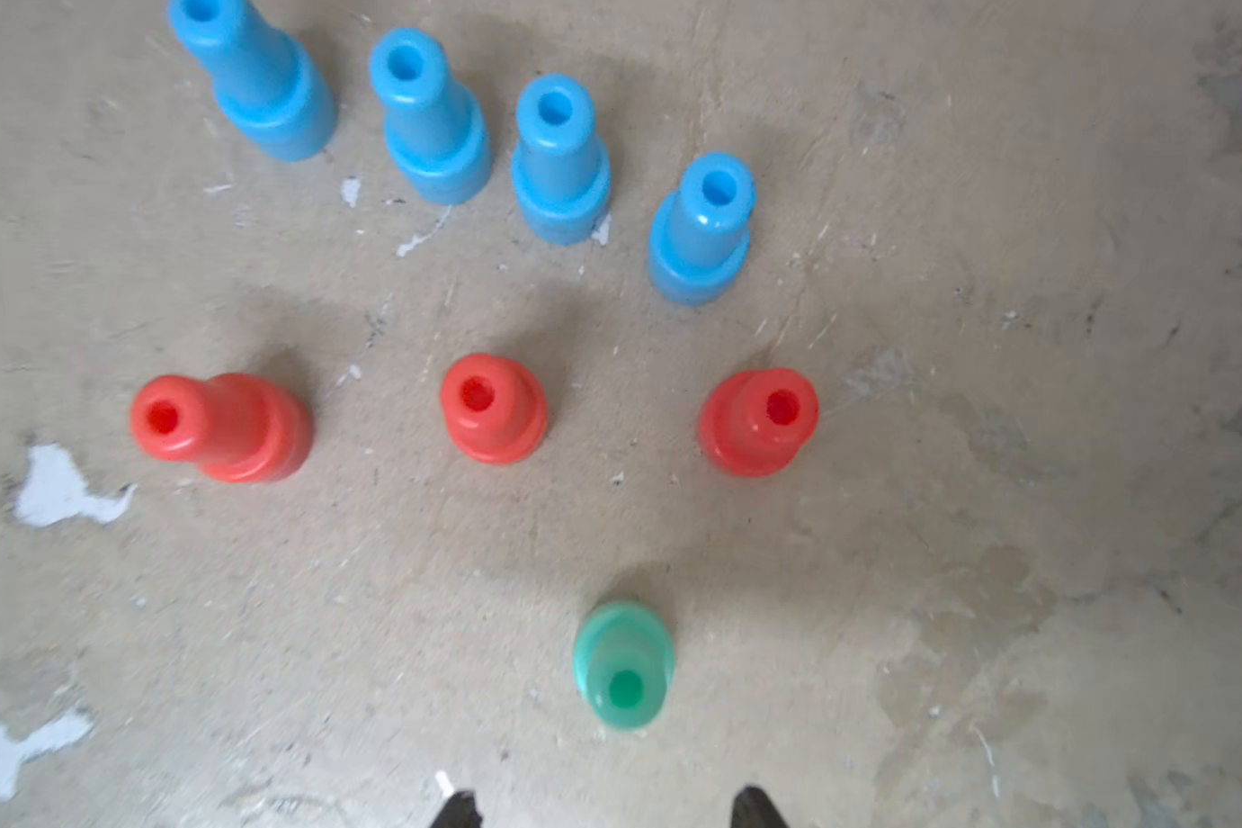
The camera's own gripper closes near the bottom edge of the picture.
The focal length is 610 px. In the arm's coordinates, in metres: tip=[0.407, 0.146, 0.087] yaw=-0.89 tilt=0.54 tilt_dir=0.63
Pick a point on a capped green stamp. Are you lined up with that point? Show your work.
Capped green stamp: at (621, 666)
Going straight down, the gripper lands at: (597, 698)
Error right in the image ≈ 0.004 m
Error up in the image ≈ 0.016 m
Image right, in the arm's axes = (cos(yaw), sin(yaw)) = (cos(-0.89), sin(-0.89)) = (0.629, -0.777)
Image up, in the arm's axes = (-sin(yaw), cos(yaw)) = (0.777, 0.629)
Move = error right × image right + error up × image up = 0.004 × (0.629, -0.777) + 0.016 × (0.777, 0.629) = (0.015, 0.007) m
New position = tip + move = (0.407, 0.146) + (0.015, 0.007) = (0.422, 0.153) m
Length of the move = √(0.015² + 0.007²) = 0.017 m
Lined up (within 0.02 m)? 0.017 < 0.02, so yes
